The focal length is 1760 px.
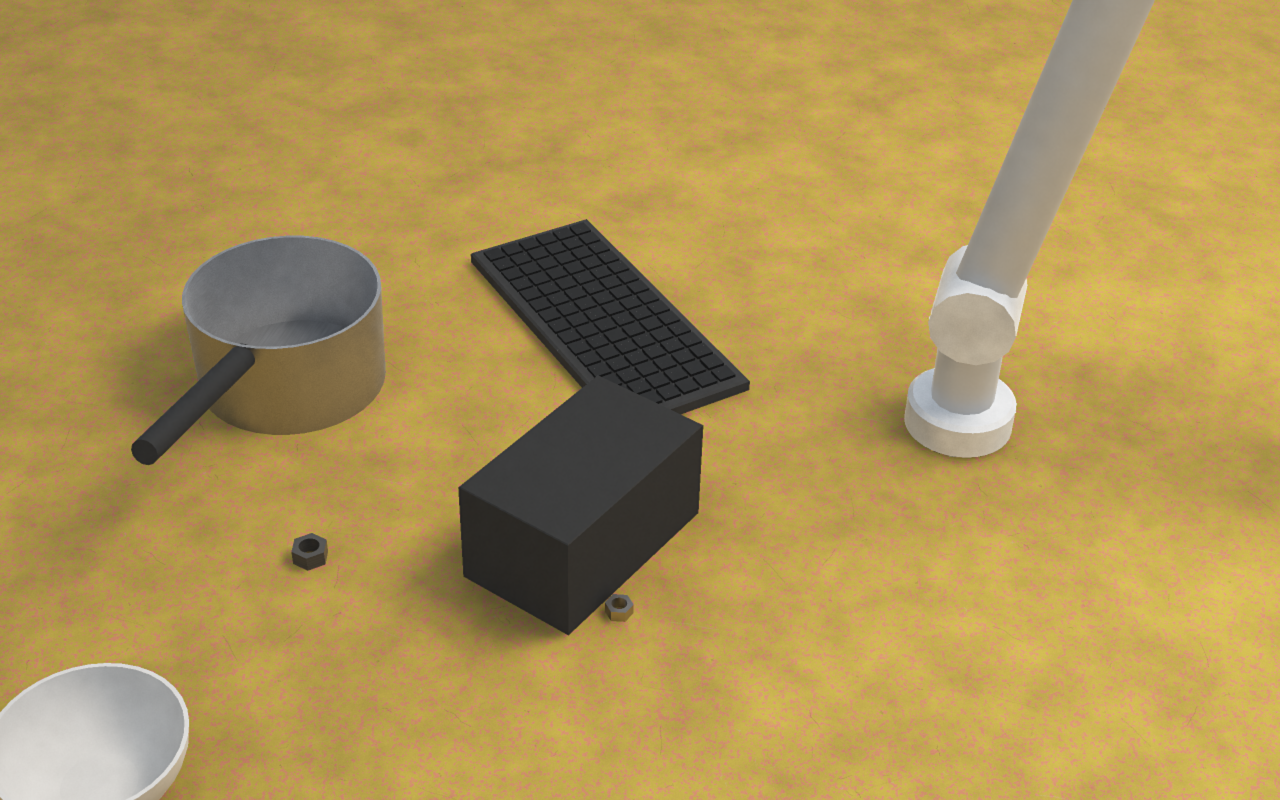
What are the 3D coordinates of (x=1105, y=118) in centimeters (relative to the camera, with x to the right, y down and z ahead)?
(52.3, -31.6, 197.9)

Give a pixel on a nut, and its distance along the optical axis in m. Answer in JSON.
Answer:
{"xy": [307, 546], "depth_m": 1.404}

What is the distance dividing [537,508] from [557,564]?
1.76 inches

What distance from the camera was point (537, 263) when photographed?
1.71 metres

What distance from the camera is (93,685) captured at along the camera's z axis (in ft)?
4.08

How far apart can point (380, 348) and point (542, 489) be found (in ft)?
0.96

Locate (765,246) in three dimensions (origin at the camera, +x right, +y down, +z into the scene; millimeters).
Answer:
(126, -154, 1763)

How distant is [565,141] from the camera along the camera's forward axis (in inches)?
75.40

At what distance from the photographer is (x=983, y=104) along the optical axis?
6.557 ft

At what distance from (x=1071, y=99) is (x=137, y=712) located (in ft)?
2.65

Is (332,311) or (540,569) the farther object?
(332,311)

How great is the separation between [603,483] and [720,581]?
13.4 centimetres

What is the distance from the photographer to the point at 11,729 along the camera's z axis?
121.0cm

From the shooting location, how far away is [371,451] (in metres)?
1.50

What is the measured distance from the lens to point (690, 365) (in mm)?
1580

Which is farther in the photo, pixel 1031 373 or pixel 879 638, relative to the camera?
pixel 1031 373

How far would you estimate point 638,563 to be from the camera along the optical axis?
139.4 cm

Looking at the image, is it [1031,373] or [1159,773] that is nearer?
[1159,773]
